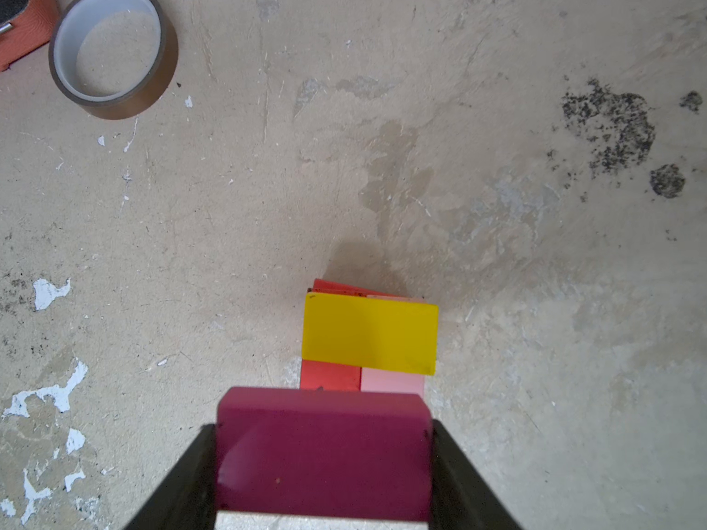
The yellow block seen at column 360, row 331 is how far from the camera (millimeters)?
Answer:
136
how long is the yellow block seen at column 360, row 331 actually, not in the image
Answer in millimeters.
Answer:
57
